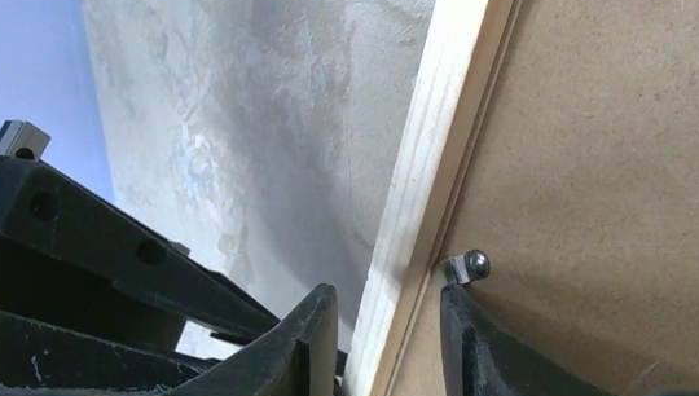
Q: Find the distance between the spot at pixel x=615, y=303 and the camera. Use centimetres. Tell me briefly.
A: It's 10.9 centimeters away.
Q: If you measured from the camera, how much farther would the spot at pixel x=174, y=141 be than the spot at pixel x=143, y=365? Use centimetres. Tell me briefly.
A: Around 19.3 centimeters, I think.
Q: Taking 20 centimeters as the threshold, is the spot at pixel x=258, y=350 beyond it from the camera? Yes or no?
A: no
Q: What depth does the camera see the spot at pixel x=176, y=373 at? Use centimetres. Tell me briefly.
A: Approximately 17.0 centimeters.
Q: How far from the spot at pixel x=79, y=80 is the spot at pixel x=377, y=316? Use centimetres. Tell me briefly.
A: About 47.5 centimeters, straight-line.
Q: The spot at pixel x=377, y=316 vs the spot at pixel x=79, y=80: is the first one farther from the camera? Yes or no?
A: no
